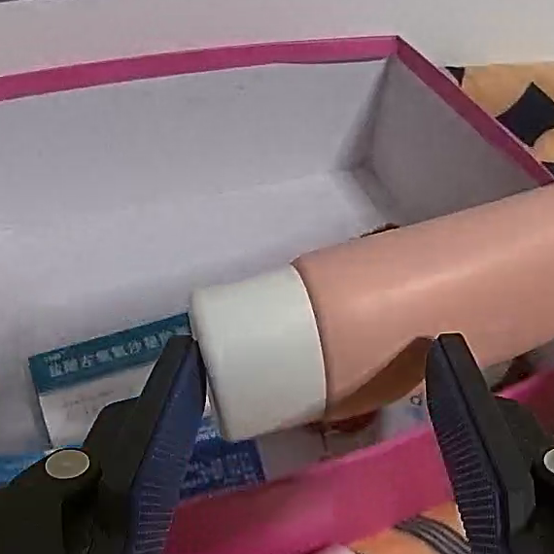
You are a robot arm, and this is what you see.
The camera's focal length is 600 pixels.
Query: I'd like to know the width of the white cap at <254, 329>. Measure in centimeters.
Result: 2.3 centimeters
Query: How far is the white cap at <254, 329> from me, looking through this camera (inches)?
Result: 4.4 inches
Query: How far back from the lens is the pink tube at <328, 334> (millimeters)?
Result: 115 millimeters
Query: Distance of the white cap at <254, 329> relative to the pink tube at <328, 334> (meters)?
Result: 0.015 meters
